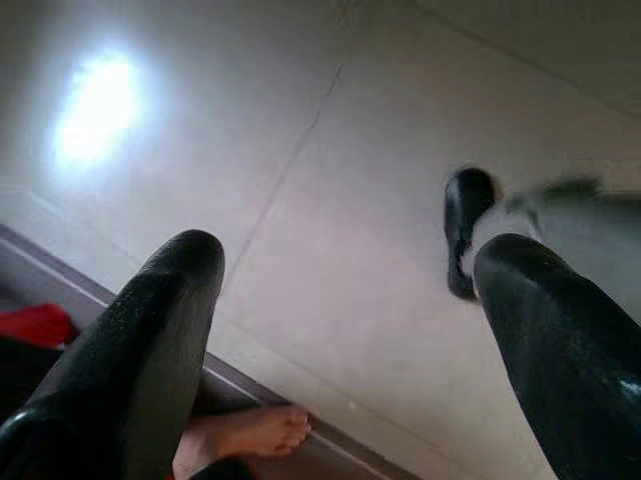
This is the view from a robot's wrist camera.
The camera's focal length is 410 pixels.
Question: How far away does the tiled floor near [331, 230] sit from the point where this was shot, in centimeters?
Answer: Estimated at 65.4 centimeters.

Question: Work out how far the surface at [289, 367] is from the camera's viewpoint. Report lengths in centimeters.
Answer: I'd estimate 69.4 centimeters.

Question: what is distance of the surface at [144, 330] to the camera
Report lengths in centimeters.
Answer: That's 6.2 centimeters.

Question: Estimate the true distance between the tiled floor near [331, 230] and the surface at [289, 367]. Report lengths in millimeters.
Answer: My estimate is 245 millimeters.

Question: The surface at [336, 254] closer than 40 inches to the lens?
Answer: yes

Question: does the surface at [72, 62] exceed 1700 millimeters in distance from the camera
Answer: no

